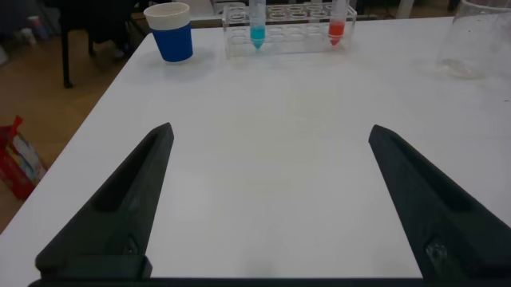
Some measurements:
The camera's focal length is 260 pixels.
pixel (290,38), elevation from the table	2 centimeters
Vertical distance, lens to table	22 centimeters
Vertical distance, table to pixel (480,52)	4 centimeters
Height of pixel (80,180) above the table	0 centimeters
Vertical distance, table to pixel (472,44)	5 centimeters
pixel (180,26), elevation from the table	7 centimeters
